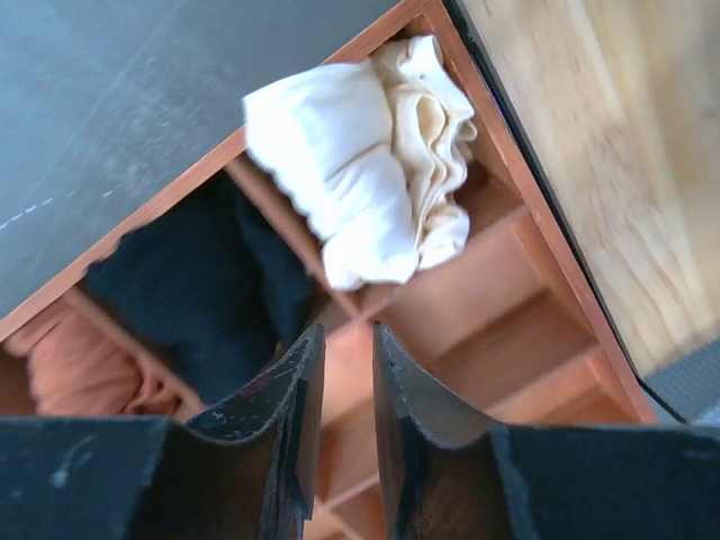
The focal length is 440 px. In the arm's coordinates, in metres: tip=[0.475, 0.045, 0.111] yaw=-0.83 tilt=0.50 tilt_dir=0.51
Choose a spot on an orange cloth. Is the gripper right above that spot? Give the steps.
Orange cloth: at (81, 371)
Where the gripper would land: (339, 290)
Offset right in the image ≈ -0.114 m
Offset up in the image ≈ -0.040 m
Image right, in the arm's axes = (cos(yaw), sin(yaw)) = (cos(-0.83), sin(-0.83)) = (0.675, -0.738)
Image up, in the arm's axes = (-sin(yaw), cos(yaw)) = (0.738, 0.675)
Move = offset right · image right + offset up · image up = -0.114 · (0.675, -0.738) + (-0.040) · (0.738, 0.675) = (-0.106, 0.057) m
New position = tip + move = (0.475, 0.045) + (-0.106, 0.057) = (0.369, 0.102) m
Length of the move = √((-0.106)² + 0.057²) = 0.120 m
Lined up (within 0.02 m)? 0.120 ≥ 0.02, so no
